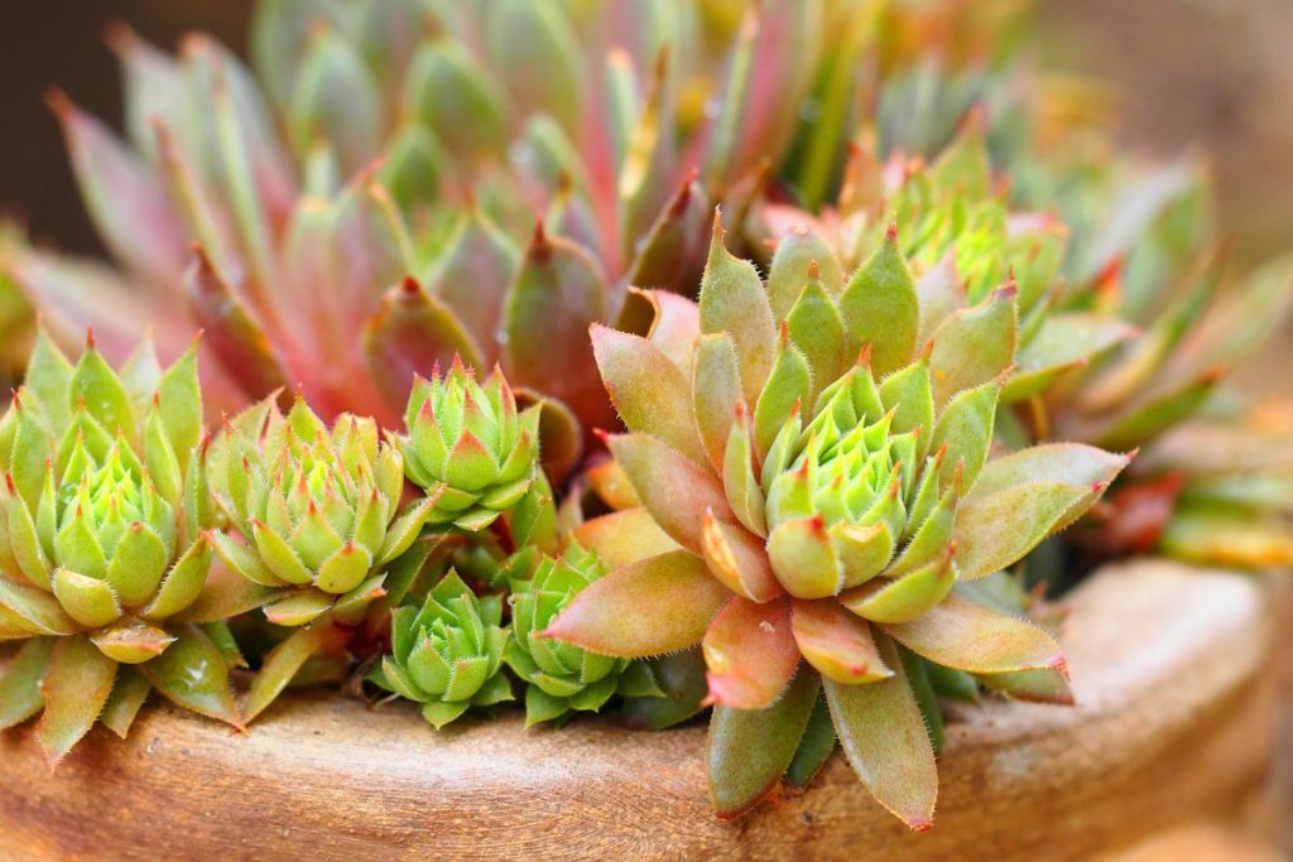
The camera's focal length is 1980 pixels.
If you measured from the camera, would the green succulent rosette at pixel (x=827, y=523) or the pink-tinged leaf at pixel (x=557, y=326) be closer? Use a full sentence. Answer: Looking at the green succulent rosette at pixel (x=827, y=523) and the pink-tinged leaf at pixel (x=557, y=326), what sits nearer the lens is the green succulent rosette.
Quick check: how far is the green succulent rosette at pixel (x=827, y=523) from the pink-tinged leaf at pixel (x=557, y=326), in inches? Use a full sentence. Answer: Between the green succulent rosette at pixel (x=827, y=523) and the pink-tinged leaf at pixel (x=557, y=326), the distance is 2.3 inches.
Estimate the camera's range to the surface at (x=184, y=568). Give it in inches. Use a full sentence. Answer: The camera depth at the surface at (x=184, y=568) is 8.9 inches.
